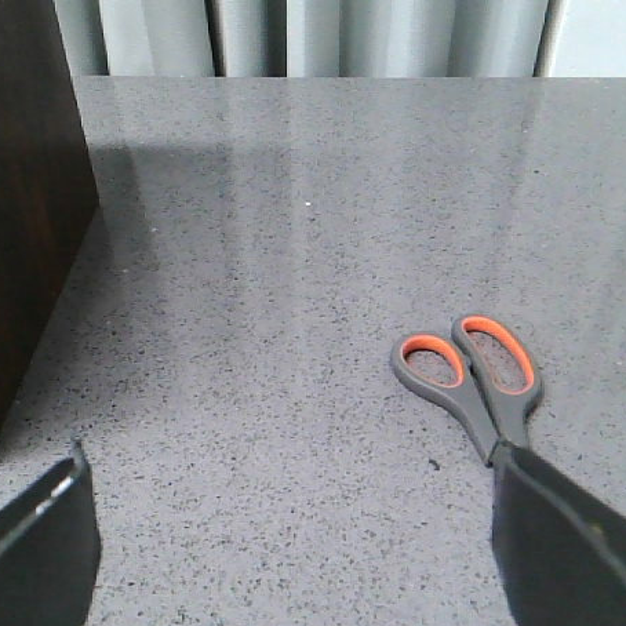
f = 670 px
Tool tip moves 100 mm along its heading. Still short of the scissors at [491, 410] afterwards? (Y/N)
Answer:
Y
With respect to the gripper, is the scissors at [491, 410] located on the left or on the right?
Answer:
I'm going with right.
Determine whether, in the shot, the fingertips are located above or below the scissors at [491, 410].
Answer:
The fingertips appear below the scissors at [491, 410] in the shot.
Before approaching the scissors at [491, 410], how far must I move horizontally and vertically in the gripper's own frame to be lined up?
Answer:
Move the gripper 105 mm to the right and 99 mm down.
